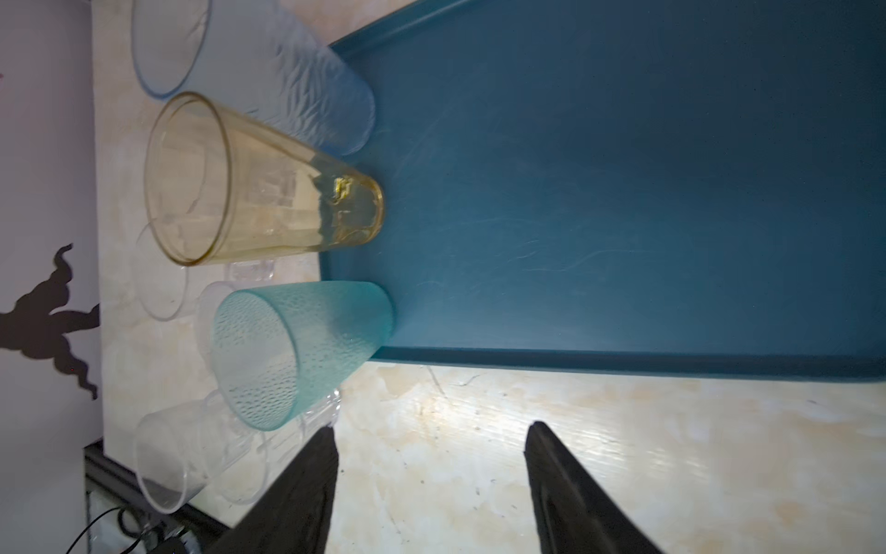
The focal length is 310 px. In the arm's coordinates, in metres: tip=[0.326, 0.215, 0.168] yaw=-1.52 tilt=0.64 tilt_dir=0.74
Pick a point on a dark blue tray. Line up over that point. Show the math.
Dark blue tray: at (625, 164)
Spot straight below the gripper: (520, 343)
Gap right in the image ≈ 0.068 m
Gap up in the image ≈ 0.116 m
Image right, in the arm's axes = (cos(yaw), sin(yaw)) = (cos(-1.52), sin(-1.52)) = (0.051, -0.999)
Image up, in the arm's axes = (-sin(yaw), cos(yaw)) = (0.999, 0.051)
Move = gap right * image right + gap up * image up = 0.068 * (0.051, -0.999) + 0.116 * (0.999, 0.051) = (0.119, -0.062) m
Goal = tip + move = (0.326, 0.215) + (0.119, -0.062) = (0.445, 0.153) m
Length of the move = sqrt(0.119^2 + (-0.062)^2) = 0.134 m
Already lined up (within 0.02 m)? 0.134 >= 0.02, so no
